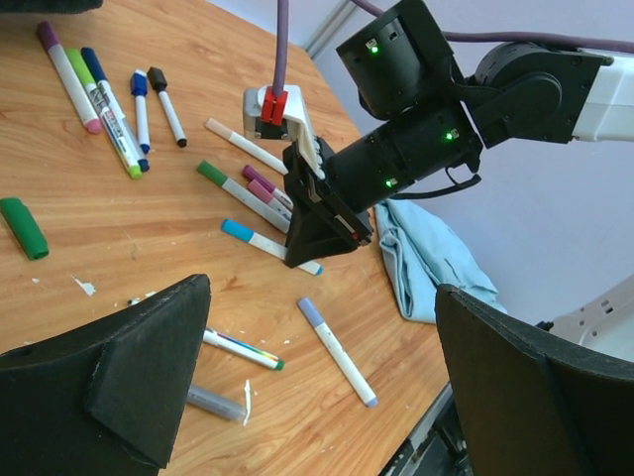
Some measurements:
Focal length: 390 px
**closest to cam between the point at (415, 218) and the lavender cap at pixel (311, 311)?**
the lavender cap at pixel (311, 311)

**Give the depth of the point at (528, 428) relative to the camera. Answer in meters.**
0.080 metres

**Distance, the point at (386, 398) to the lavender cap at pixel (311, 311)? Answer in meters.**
0.122 metres

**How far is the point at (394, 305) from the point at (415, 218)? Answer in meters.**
0.195 metres

